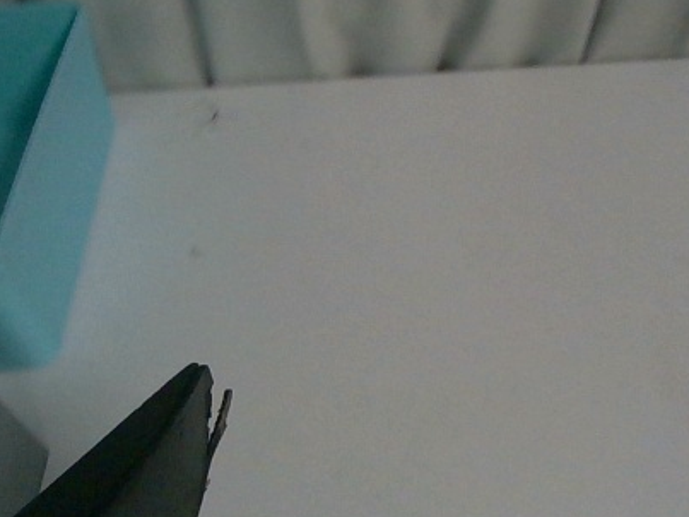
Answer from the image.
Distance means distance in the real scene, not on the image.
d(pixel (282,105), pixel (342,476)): 0.33m
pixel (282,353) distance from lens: 0.44m
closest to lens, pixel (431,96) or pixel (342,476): pixel (342,476)
